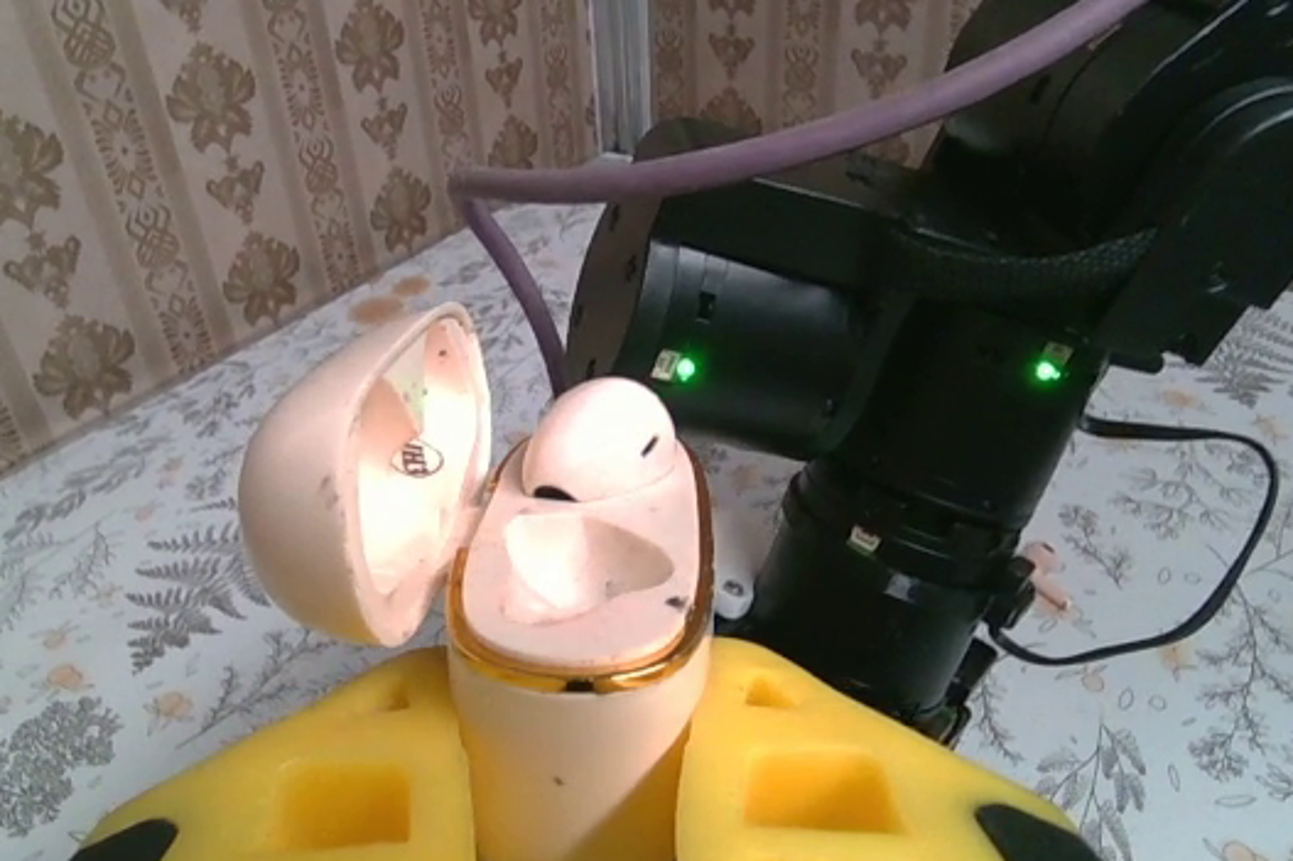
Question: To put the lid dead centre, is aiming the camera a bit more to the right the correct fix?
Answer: No

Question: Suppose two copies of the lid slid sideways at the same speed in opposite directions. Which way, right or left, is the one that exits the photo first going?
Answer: Left

